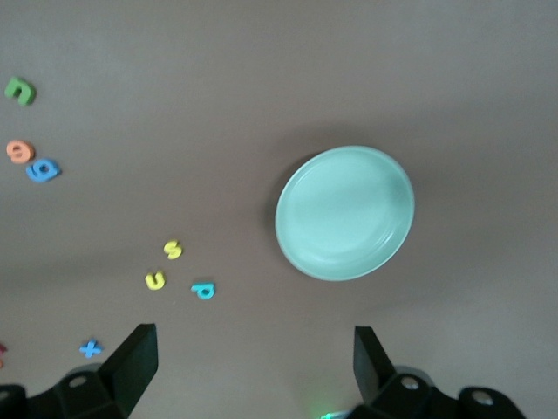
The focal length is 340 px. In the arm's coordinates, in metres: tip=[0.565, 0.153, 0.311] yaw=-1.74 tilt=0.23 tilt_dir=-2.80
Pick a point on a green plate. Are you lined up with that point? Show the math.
Green plate: pixel (345, 213)
Where the gripper would land: (244, 183)
Offset right in the picture: about 0.145 m
Offset up in the picture: about -0.050 m
Picture right, in the arm's axes = (cos(yaw), sin(yaw)) = (cos(-1.74), sin(-1.74)) = (-0.168, -0.986)
Picture up, in the arm's axes = (-sin(yaw), cos(yaw)) = (0.986, -0.168)
Move = offset right * picture right + offset up * picture up = 0.145 * (-0.168, -0.986) + (-0.050) * (0.986, -0.168) = (-0.074, -0.135) m
Goal = tip + move = (0.565, 0.153) + (-0.074, -0.135) = (0.491, 0.018) m
Length of the move = sqrt((-0.074)^2 + (-0.135)^2) = 0.154 m
Lined up (within 0.02 m)? 0.154 >= 0.02, so no
